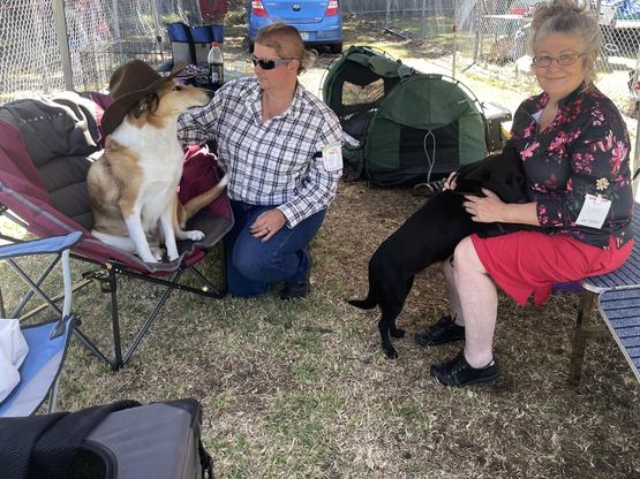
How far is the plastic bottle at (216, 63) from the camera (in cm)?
469.5
